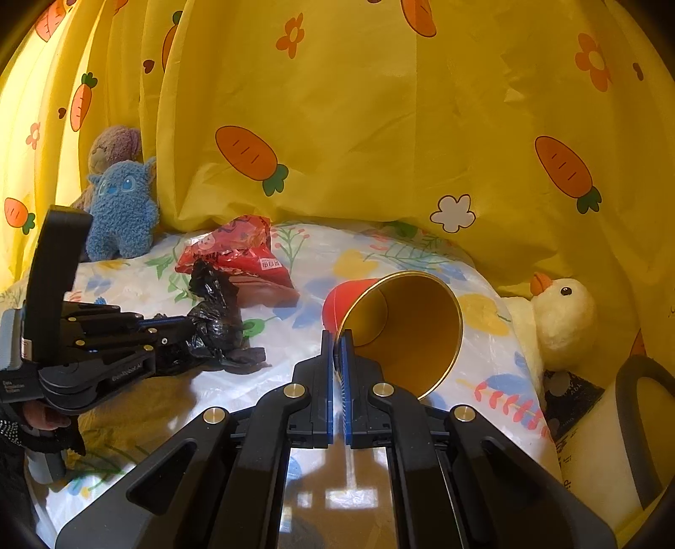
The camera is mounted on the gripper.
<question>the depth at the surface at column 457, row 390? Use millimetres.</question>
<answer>200 mm</answer>
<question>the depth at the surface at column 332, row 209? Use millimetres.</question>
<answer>399 mm</answer>
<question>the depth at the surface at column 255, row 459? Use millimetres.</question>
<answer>51 mm</answer>
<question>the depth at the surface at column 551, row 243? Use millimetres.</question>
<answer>356 mm</answer>
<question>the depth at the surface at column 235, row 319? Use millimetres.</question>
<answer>236 mm</answer>
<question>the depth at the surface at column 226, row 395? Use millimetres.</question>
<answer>189 mm</answer>
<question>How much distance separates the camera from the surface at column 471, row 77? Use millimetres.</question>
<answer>253 mm</answer>
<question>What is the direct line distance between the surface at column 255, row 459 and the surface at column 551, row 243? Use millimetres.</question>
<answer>530 mm</answer>
